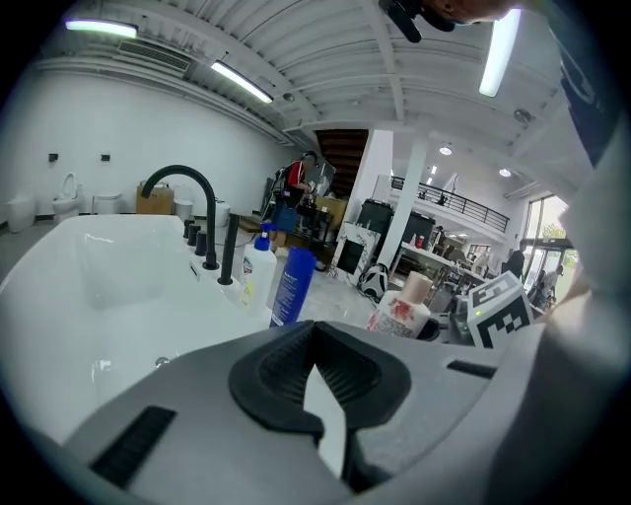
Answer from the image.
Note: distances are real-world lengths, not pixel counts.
Q1. Give me the direct distance from the point at x=254, y=214 to the point at x=364, y=236. Reply in plain English.
A1. approx 11ft

Q2. Find the distance between the point at x=343, y=246 and the camera. Reply in plain English.
A2. I'd estimate 7ft.

Q3. Which is nearest the camera out of the held bottle near x=400, y=311 and the point at x=271, y=139? Reply in plain English.
A3. The held bottle near x=400, y=311 is the nearer one.

